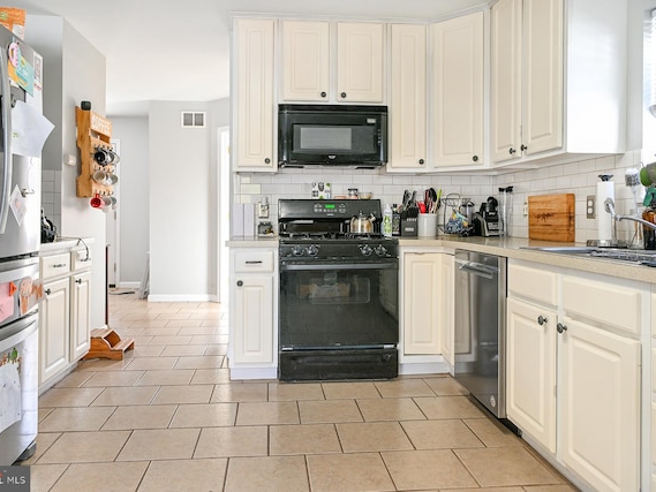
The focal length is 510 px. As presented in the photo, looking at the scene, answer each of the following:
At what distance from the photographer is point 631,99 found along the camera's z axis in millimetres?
2492

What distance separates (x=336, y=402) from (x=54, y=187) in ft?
8.17

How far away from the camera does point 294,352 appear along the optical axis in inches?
124

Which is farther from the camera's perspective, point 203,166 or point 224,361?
point 203,166

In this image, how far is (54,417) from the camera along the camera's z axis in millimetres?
2570

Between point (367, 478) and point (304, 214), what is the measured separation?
204 cm

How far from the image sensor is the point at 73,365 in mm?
3383

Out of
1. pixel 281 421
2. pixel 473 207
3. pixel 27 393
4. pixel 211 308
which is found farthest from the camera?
pixel 211 308

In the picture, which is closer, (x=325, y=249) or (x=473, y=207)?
(x=325, y=249)

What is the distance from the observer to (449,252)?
10.3 feet

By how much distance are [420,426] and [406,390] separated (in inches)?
21.8

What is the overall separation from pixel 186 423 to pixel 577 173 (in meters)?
2.49

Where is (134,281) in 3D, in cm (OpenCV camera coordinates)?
(-285, 53, 744)

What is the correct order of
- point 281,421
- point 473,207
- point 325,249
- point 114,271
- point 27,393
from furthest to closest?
point 114,271
point 473,207
point 325,249
point 281,421
point 27,393

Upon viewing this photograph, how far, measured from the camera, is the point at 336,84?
11.5ft

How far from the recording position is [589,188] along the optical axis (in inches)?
109

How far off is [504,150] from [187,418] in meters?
2.41

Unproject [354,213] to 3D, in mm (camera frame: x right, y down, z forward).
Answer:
(191, -234, 3699)

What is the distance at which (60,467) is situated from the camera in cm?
205

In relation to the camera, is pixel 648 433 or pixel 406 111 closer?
pixel 648 433

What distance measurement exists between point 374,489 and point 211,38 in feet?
11.8

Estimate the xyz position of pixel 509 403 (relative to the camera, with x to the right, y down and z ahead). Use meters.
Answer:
(0.83, 0.72, 2.35)

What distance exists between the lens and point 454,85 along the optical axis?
3.47 metres
